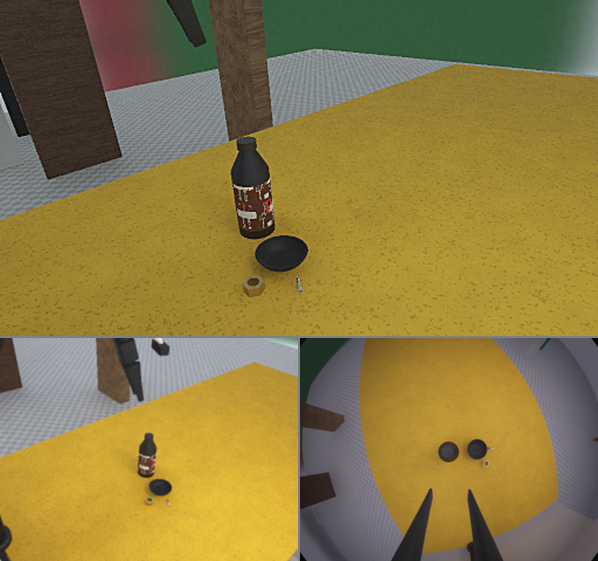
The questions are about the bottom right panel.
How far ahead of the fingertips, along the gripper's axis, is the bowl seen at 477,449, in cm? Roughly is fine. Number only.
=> 30
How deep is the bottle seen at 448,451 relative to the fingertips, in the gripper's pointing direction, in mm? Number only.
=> 154
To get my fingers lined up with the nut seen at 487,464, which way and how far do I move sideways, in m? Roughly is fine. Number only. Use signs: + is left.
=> -0.14
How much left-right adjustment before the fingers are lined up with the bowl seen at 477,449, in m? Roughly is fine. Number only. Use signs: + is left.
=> -0.10
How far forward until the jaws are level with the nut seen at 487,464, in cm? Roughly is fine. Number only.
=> 28
